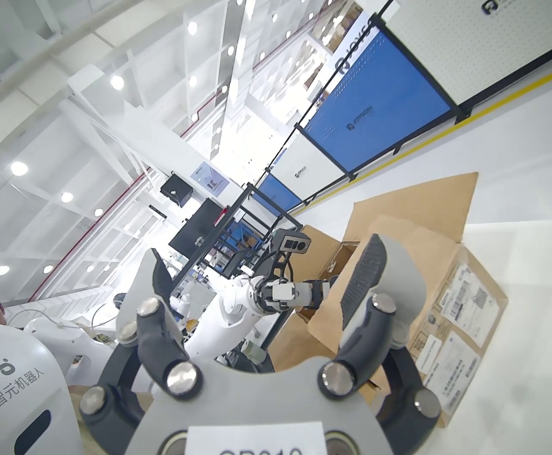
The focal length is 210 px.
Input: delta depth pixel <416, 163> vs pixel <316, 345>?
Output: About 1607 mm
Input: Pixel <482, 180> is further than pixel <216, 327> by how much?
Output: About 706 mm
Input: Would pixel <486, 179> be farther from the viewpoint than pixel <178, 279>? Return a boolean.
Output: True
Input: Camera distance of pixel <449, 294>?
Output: About 282 mm
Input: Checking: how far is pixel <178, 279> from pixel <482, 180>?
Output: About 1807 mm
